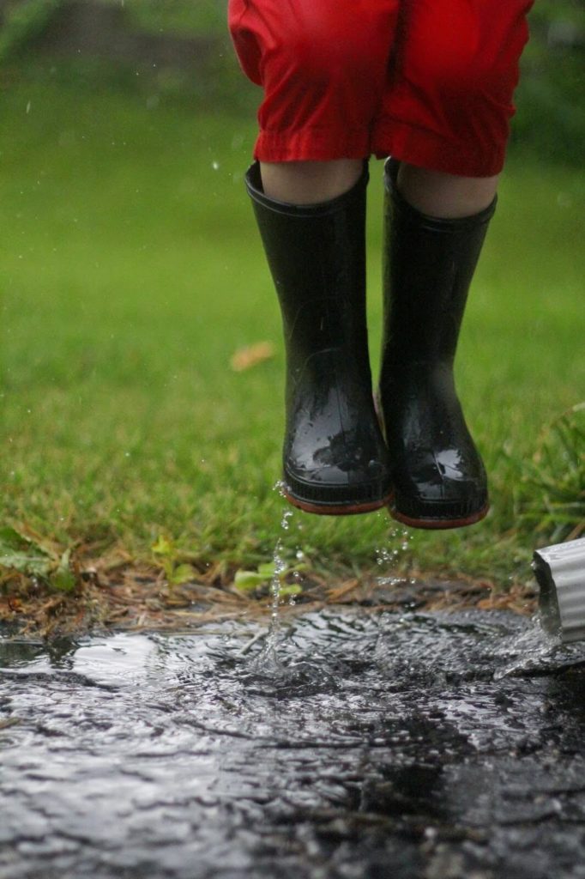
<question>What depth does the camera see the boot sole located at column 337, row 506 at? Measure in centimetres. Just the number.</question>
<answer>108.4</answer>
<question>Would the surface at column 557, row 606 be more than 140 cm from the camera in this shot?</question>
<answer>No.</answer>
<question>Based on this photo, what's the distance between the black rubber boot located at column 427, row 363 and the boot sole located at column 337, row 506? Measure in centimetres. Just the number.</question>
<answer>13.5</answer>
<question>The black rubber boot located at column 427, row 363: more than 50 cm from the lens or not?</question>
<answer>Yes.</answer>
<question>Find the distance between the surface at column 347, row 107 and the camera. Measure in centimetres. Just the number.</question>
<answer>104.7</answer>
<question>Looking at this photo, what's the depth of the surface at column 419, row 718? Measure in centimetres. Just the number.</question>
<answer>98.4</answer>
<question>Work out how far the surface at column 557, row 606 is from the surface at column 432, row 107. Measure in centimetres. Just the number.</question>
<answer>32.0</answer>
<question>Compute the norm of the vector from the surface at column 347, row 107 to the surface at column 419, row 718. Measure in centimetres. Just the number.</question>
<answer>37.7</answer>
